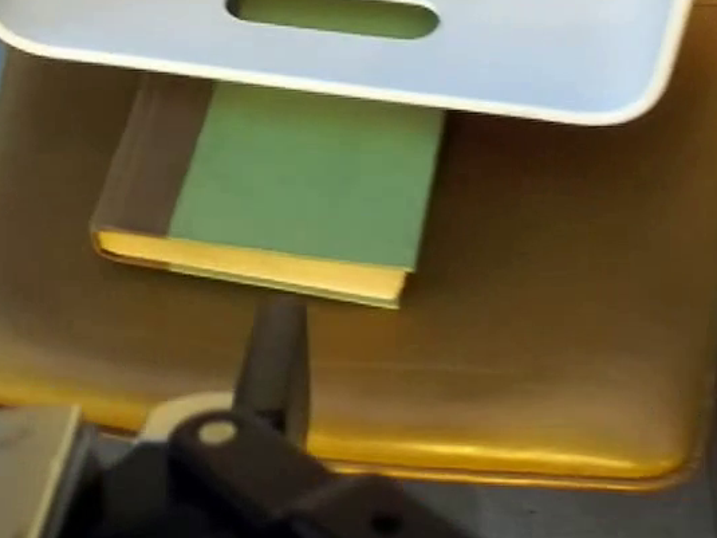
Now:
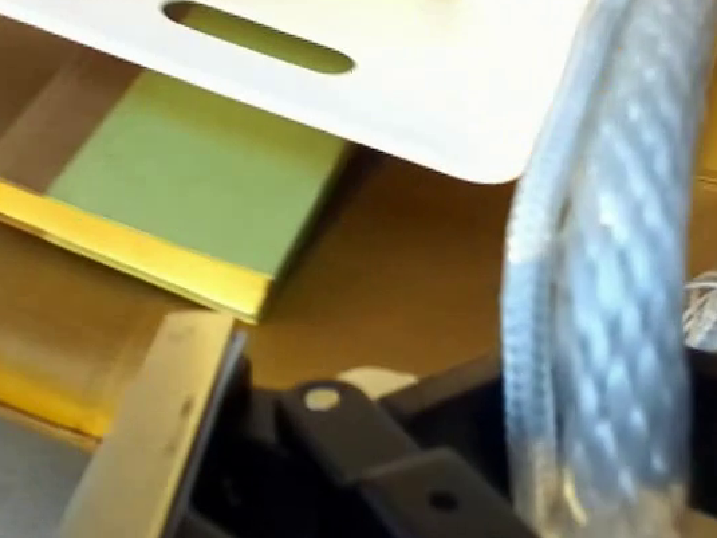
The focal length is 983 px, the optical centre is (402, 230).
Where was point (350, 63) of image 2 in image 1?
[433, 18]
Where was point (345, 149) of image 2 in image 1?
[447, 115]
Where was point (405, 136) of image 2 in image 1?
[510, 91]
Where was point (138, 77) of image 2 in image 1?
[215, 86]
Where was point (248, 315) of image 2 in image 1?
[394, 307]
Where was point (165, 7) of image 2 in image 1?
[227, 3]
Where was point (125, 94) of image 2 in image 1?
[210, 106]
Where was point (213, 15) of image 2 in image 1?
out of view
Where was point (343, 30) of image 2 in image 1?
out of view
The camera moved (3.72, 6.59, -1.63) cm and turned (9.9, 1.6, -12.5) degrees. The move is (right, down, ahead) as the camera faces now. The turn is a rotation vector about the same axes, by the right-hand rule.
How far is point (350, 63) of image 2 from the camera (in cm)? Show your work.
In image 1: (433, 18)
Lens distortion: small
With the camera's turn undone = (433, 18) rotated by (-9.9, -1.6, 12.5) degrees = (431, 198)
Shift in y = 198 - 63 = 135 px
Pixels from centre = 198 - 230 = -32 px
Depth = (focal length * move down - pixels from centre * move ahead) / shift = (983 * 6.59 - (-32) * (-1.63)) / 135 = (6477.97 - 52.16) / 135 = 6425.81 / 135 = 47.6 cm
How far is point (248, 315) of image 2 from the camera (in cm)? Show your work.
In image 1: (394, 307)
Lens distortion: small
With the camera's turn undone = (394, 307) rotated by (-9.9, -1.6, 12.5) degrees = (330, 474)
Shift in y = 474 - 315 = 159 px
Pixels from centre = 474 - 230 = 244 px
Depth = (focal length * move down - pixels from centre * move ahead) / shift = (983 * 6.59 - 244 * (-1.63)) / 159 = (6477.97 - (-397.72)) / 159 = 6875.69 / 159 = 43.2 cm
